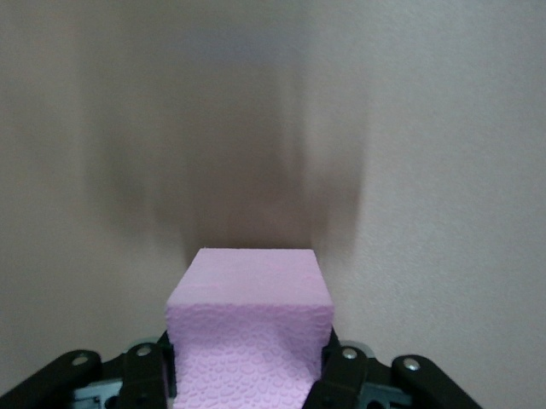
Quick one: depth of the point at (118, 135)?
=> The camera is 17.5 centimeters from the point at (118, 135).
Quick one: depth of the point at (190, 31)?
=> The camera is 15.8 centimeters from the point at (190, 31).
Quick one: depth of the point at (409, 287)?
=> The camera is 17.2 centimeters from the point at (409, 287).
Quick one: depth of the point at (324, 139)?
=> The camera is 16.1 centimeters from the point at (324, 139).
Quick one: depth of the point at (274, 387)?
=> The camera is 12.5 centimeters from the point at (274, 387).
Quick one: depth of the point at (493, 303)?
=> The camera is 16.8 centimeters from the point at (493, 303).
